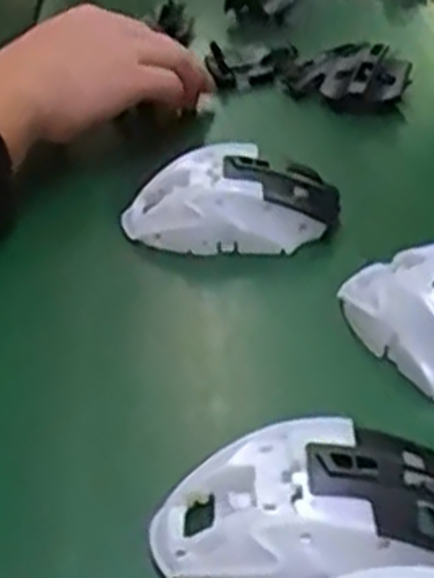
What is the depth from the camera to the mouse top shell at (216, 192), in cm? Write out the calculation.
Edges: (121, 213), (339, 212)
True size across the line of sight ≈ 11.5 cm
Size in the image = √((339 - 121)² + (213 - 212)²) = 218 px
Focal length ≈ 1020 px
Distance = focal length × true size / size in the image = 1020 × 11.5 / 218 = 53.8 cm
